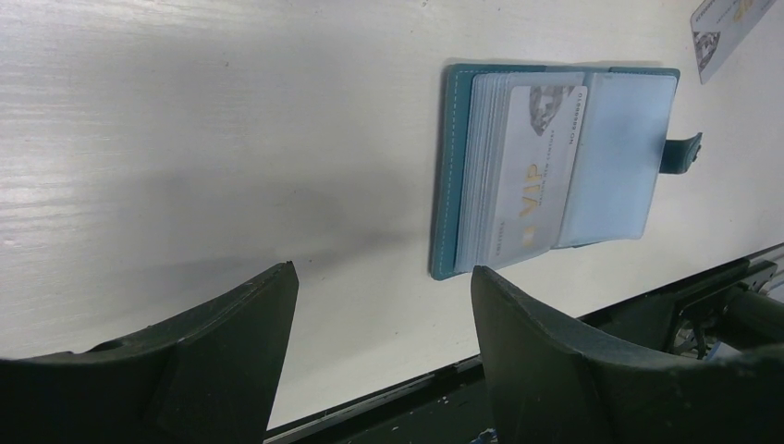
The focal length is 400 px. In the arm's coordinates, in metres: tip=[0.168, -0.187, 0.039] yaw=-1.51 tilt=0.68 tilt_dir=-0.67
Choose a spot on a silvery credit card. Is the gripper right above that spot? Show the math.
Silvery credit card: pixel (545, 106)
Where the gripper would land: (350, 237)
Error right in the picture ≈ 0.092 m
Error up in the picture ≈ 0.052 m
Picture right, in the arm's axes = (cos(yaw), sin(yaw)) = (cos(-1.51), sin(-1.51)) = (0.061, -0.998)
Picture up, in the arm's axes = (-sin(yaw), cos(yaw)) = (0.998, 0.061)
Move = error right × picture right + error up × picture up = 0.092 × (0.061, -0.998) + 0.052 × (0.998, 0.061) = (0.058, -0.089) m
Target = tip + move = (0.168, -0.187) + (0.058, -0.089) = (0.226, -0.276) m
Length of the move = √(0.058² + (-0.089)²) = 0.106 m
Lined up (within 0.02 m)? 0.106 ≥ 0.02, so no
